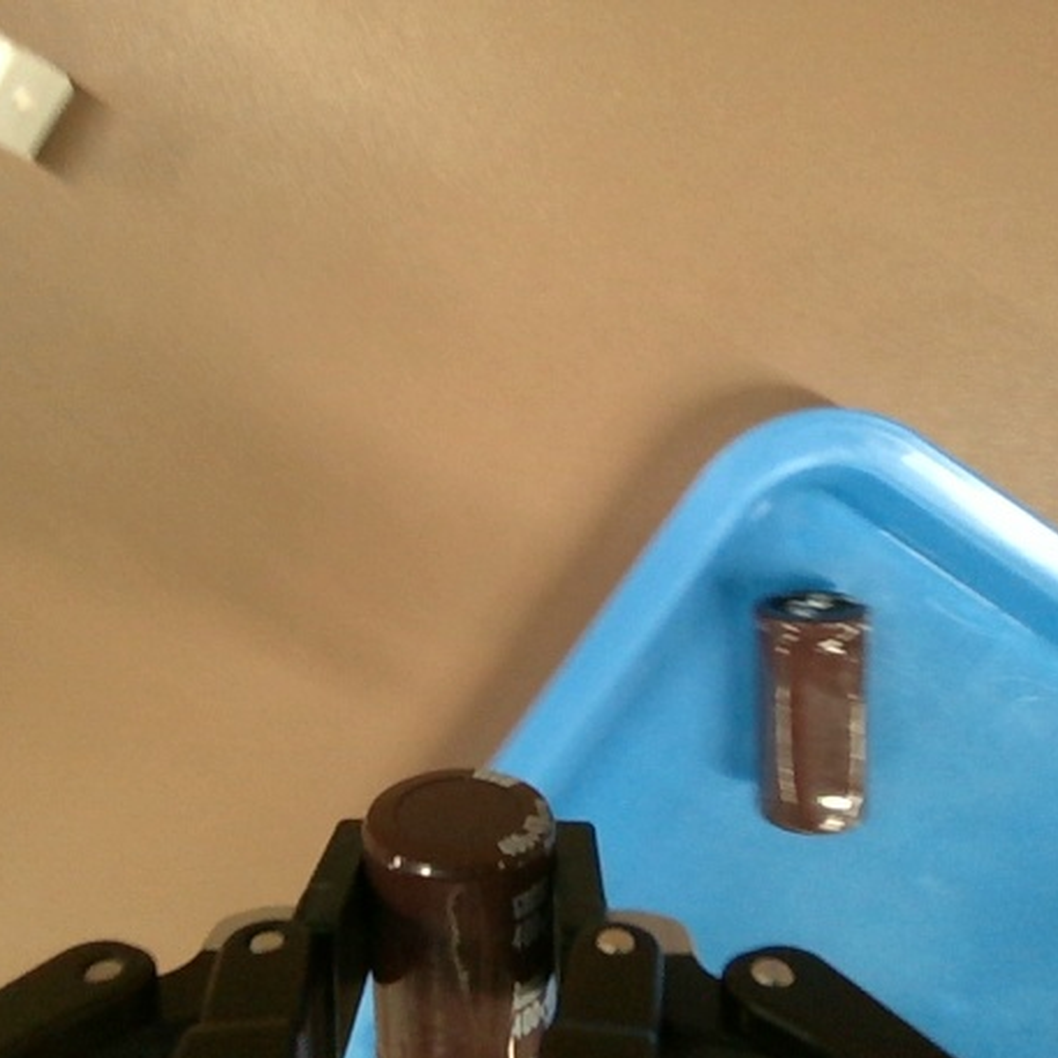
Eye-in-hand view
the dark brown capacitor near column 457, row 843 depth: 133 mm
the small electrolytic capacitor near column 813, row 630 real-world length: 64 mm
depth at the small electrolytic capacitor near column 813, row 630: 229 mm
true width of the small electrolytic capacitor near column 813, row 630: 26 mm
the small electrolytic capacitor near column 813, row 630 distance from the dark brown capacitor near column 457, row 843: 130 mm
